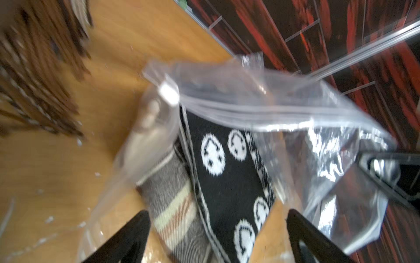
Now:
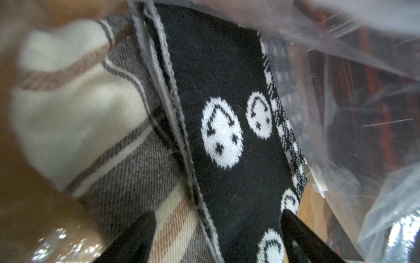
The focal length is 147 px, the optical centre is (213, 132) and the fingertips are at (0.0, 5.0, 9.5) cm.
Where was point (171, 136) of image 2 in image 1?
[183, 155]
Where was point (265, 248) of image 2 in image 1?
[238, 230]
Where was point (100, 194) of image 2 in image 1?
[152, 182]
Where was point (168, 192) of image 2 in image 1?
[181, 187]
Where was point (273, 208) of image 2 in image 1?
[246, 207]
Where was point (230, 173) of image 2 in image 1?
[217, 178]
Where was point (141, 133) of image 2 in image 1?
[170, 153]
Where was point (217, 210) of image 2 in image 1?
[208, 199]
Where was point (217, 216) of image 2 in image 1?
[209, 203]
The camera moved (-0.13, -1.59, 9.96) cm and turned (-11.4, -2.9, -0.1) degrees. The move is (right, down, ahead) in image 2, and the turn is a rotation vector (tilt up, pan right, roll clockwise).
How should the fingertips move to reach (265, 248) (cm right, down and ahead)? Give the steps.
Same point in image 1: (238, 230)
Lens distortion: small
With the camera's turn undone = (238, 230) rotated by (11.4, 2.9, 0.1) degrees = (243, 193)
Parallax in y = 193 − 248 = -55 px
Pixels from centre = 193 − 132 = 61 px
Depth = (focal length × move down − pixels from centre × move ahead) ÷ parallax = (147 × (-1.59) − 61 × 9.96) ÷ (-55) = (-233.73 − 607.56) ÷ (-55) = -841.29 ÷ (-55) = 15.3 cm
Right of the camera ≈ 5.4 cm
Down from the camera ≈ 11.3 cm
Offset = (right, down, depth) − fingertips = (5.4, 11.3, 15.3) − (0.0, 5.0, 9.5) = (5.4, 6.3, 5.8) cm
If I closed now, would that point be between the fingertips? no
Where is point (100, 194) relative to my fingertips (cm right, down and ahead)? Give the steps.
Same point in image 1: (152, 182)
Lens distortion: small
With the camera's turn undone = (152, 182) rotated by (11.4, 2.9, 0.1) degrees = (163, 150)
Parallax in x = 163 − 100 = 63 px
Pixels from centre = 163 − 213 = -50 px
Depth = (focal length × move right − pixels from centre × move ahead) ÷ parallax = (147 × (-0.13) − (-50) × 9.96) ÷ 63 = (-19.11 − (-498)) ÷ 63 = 478.89 ÷ 63 = 7.6 cm
Right of the camera ≈ -5.8 cm
Down from the camera ≈ 3.0 cm
Offset = (right, down, depth) − fingertips = (-5.8, 3.0, 7.6) − (0.0, 5.0, 9.5) = (-5.8, -2.0, -1.9) cm
If I closed now, would that point be between the fingertips? no
